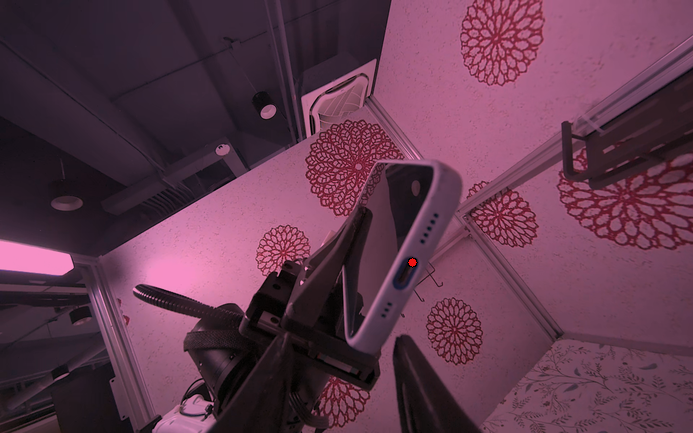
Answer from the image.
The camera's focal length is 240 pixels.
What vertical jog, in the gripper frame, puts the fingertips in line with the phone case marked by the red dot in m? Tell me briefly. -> Approximately 0.036 m up.
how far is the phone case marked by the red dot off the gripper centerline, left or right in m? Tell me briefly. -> 0.024 m to the right, approximately.
